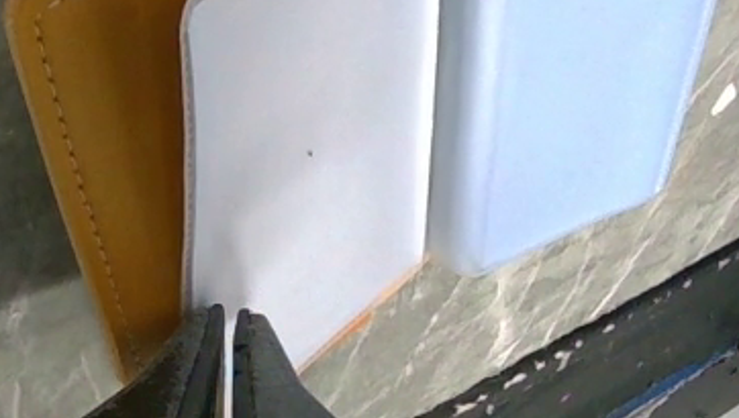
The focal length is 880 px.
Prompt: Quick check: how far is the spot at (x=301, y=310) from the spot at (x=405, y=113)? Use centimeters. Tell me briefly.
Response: 4.2 cm

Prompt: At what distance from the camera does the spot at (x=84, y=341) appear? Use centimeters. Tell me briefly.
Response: The depth is 15.9 cm.

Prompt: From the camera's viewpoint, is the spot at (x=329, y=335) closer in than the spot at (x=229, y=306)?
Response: nope

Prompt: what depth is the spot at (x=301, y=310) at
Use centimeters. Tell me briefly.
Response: 16.7 cm from the camera.

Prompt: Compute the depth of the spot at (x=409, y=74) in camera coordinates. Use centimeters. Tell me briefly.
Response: About 15.7 cm.

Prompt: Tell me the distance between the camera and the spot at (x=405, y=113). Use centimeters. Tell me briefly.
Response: 16.1 cm from the camera.

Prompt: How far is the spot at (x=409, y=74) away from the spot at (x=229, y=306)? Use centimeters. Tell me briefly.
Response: Looks like 5.1 cm.

